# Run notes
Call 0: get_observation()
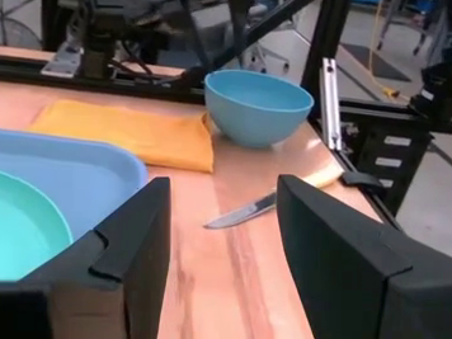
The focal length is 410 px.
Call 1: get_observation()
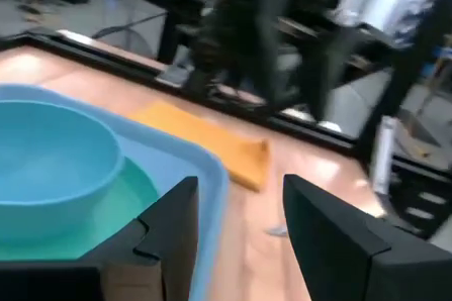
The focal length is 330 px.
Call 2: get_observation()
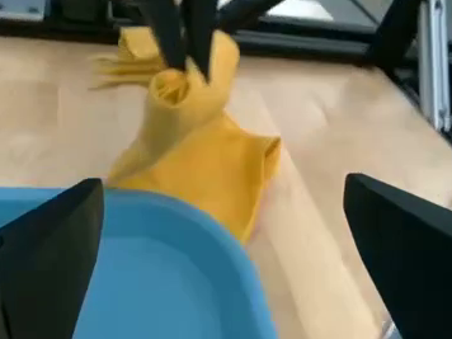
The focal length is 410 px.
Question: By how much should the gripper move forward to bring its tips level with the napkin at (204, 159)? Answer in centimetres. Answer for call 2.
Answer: About 16.3 cm along the axis.

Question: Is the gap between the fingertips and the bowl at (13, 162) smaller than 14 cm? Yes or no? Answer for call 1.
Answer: No

